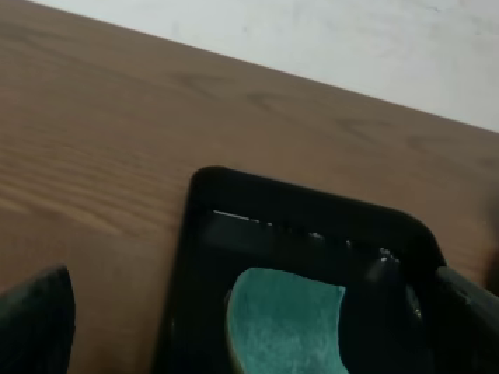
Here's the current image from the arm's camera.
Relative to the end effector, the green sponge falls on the right.
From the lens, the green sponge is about 26 cm away.
